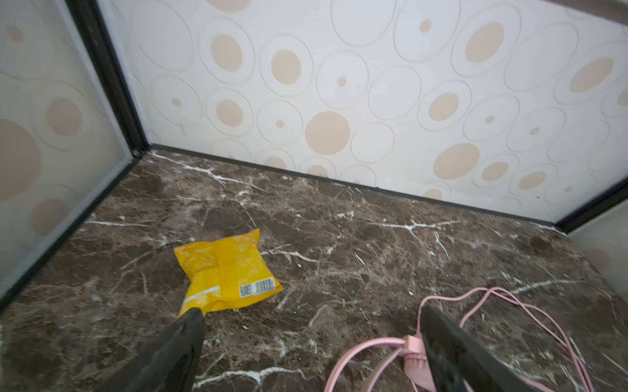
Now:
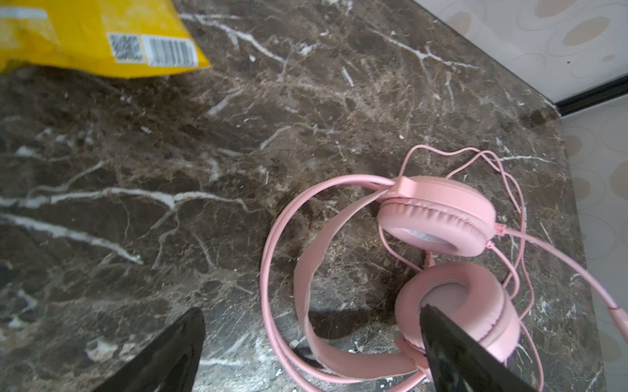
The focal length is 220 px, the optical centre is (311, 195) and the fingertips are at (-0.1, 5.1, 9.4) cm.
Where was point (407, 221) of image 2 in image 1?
[422, 374]
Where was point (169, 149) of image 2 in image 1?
[256, 338]
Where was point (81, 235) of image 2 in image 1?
out of view
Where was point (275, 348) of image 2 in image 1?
out of view
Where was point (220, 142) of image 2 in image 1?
[285, 326]
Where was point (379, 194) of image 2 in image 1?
[398, 352]
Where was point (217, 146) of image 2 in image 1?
[283, 330]
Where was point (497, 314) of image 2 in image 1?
out of view
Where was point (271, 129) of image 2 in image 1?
[314, 310]
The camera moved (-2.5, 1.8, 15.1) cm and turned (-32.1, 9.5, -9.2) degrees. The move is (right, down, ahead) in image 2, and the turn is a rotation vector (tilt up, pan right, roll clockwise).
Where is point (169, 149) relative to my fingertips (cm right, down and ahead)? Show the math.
In image 1: (256, 338)
Lens distortion: small
With the camera's turn undone = (256, 338) rotated by (32.1, -9.5, 9.2) degrees = (216, 190)
Parallax in x = 216 − 169 = 47 px
Pixels from centre = 216 − 311 = -95 px
Depth = (focal length × move right − pixels from centre × move ahead) ÷ parallax = (220 × (-2.5) − (-95) × 15.1) ÷ 47 = (-550 − (-1434.5)) ÷ 47 = 884.5 ÷ 47 = 18.8 cm
Right of the camera ≈ -12.2 cm
Down from the camera ≈ -3.7 cm
From the fingertips = (right, down, depth) − fingertips = (-12.2, -3.7, 18.8) − (-0.1, 5.1, 9.4) = (-12.1, -8.8, 9.4) cm
Would closing now pinch that exact spot? no
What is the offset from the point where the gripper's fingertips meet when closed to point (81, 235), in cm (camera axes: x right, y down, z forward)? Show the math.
In image 1: out of view, so can't triangulate
Depth ≈ 15.3 cm
Right of the camera ≈ -16.0 cm
Down from the camera ≈ 2.6 cm
From the fingertips = (right, down, depth) − fingertips = (-16.0, 2.6, 15.3) − (-0.1, 5.1, 9.4) = (-15.9, -2.5, 5.9) cm
Would closing now pinch that exact spot? no
